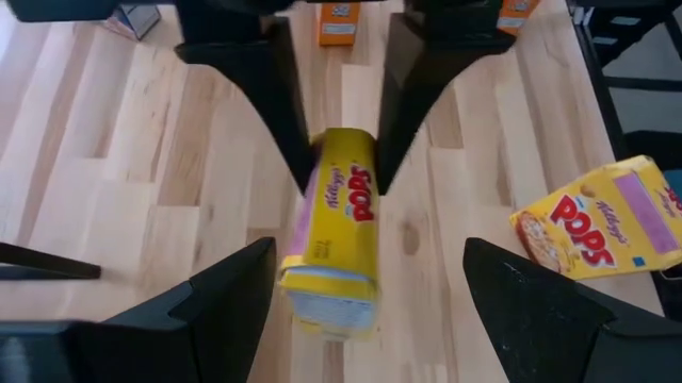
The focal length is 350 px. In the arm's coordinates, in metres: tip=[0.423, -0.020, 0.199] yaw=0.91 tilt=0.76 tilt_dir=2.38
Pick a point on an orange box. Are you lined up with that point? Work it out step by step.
Orange box: at (344, 25)
Where the gripper would land if lowered straight down: (367, 264)
Error right in the image ~ 0.005 m (as if seen from straight overhead; perspective puts the point's pixel left of the landing spot)
Error up in the image ~ 0.290 m
Image right, in the arm's axes = (cos(yaw), sin(yaw)) = (cos(0.91), sin(0.91)) = (0.614, 0.790)
Image up, in the arm's axes = (-sin(yaw), cos(yaw)) = (-0.790, 0.614)
Move = error right * image right + error up * image up = 0.005 * (0.614, 0.790) + 0.290 * (-0.790, 0.614) = (-0.226, 0.182) m
Goal = tip + move = (0.423, -0.020) + (-0.226, 0.182) = (0.197, 0.162) m
Distance to move = sqrt((-0.226)**2 + 0.182**2) = 0.290 m
Lined up (within 0.02 m)? 0.290 >= 0.02, so no
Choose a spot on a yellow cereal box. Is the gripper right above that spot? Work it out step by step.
Yellow cereal box: at (600, 230)
Where the gripper would land if lowered straight down: (367, 264)
Error right in the image ~ 0.195 m
Error up in the image ~ 0.051 m
Image right, in the arm's axes = (cos(yaw), sin(yaw)) = (cos(0.91), sin(0.91)) = (0.614, 0.790)
Image up, in the arm's axes = (-sin(yaw), cos(yaw)) = (-0.790, 0.614)
Move = error right * image right + error up * image up = 0.195 * (0.614, 0.790) + 0.051 * (-0.790, 0.614) = (0.079, 0.185) m
Goal = tip + move = (0.423, -0.020) + (0.079, 0.185) = (0.502, 0.165) m
Distance to move = sqrt(0.079**2 + 0.185**2) = 0.201 m
Lined up (within 0.02 m)? 0.201 >= 0.02, so no
